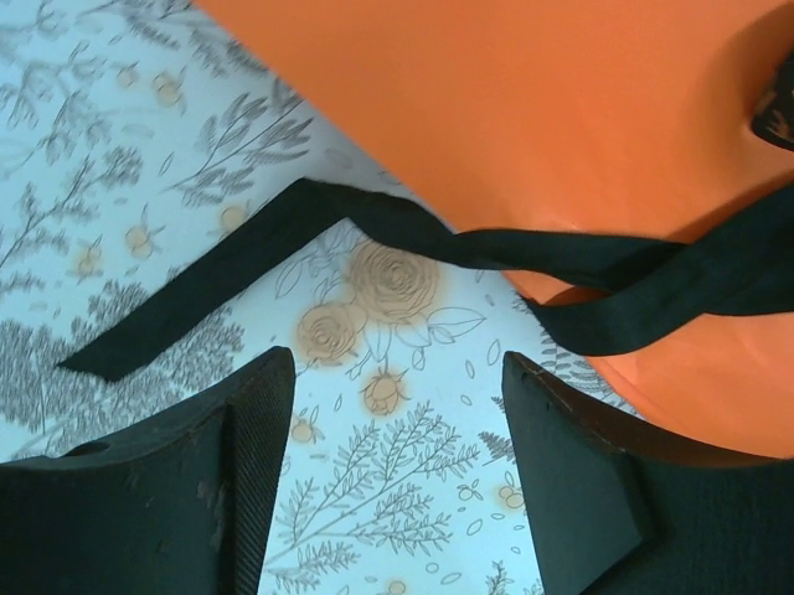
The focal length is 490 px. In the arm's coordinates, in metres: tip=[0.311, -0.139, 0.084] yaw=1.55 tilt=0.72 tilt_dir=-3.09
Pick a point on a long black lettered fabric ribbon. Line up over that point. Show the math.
Long black lettered fabric ribbon: at (735, 272)
Where the gripper would land: (409, 314)
Error right in the image: about 0.113 m
Error up in the image: about 0.024 m
Image right, in the arm's axes = (cos(yaw), sin(yaw)) = (cos(1.55), sin(1.55)) = (0.021, 1.000)
Image up, in the arm's axes = (-sin(yaw), cos(yaw)) = (-1.000, 0.021)
Move = error right * image right + error up * image up = 0.113 * (0.021, 1.000) + 0.024 * (-1.000, 0.021) = (-0.022, 0.114) m
New position = tip + move = (0.311, -0.139) + (-0.022, 0.114) = (0.289, -0.025) m
Distance to move = sqrt((-0.022)^2 + 0.114^2) = 0.116 m
Lined up to begin with (within 0.02 m)? 0.116 >= 0.02, so no
